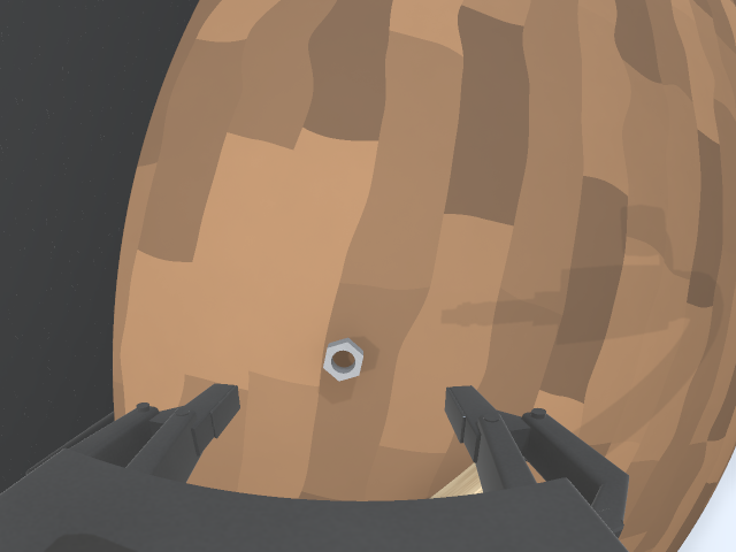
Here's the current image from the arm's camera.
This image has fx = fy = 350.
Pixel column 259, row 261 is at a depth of 10 inches.
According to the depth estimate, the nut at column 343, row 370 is 10 inches from the camera.
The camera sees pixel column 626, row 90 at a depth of 9 inches.
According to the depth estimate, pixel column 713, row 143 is 10 inches from the camera.
